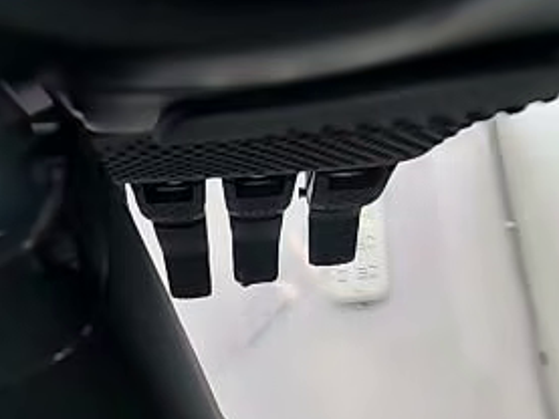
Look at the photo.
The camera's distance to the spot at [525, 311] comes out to 66.7 cm.
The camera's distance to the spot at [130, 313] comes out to 5.9 cm.
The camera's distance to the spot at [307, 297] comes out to 73.2 cm.
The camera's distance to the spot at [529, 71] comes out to 5.7 cm.
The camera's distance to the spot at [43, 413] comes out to 5.4 cm.
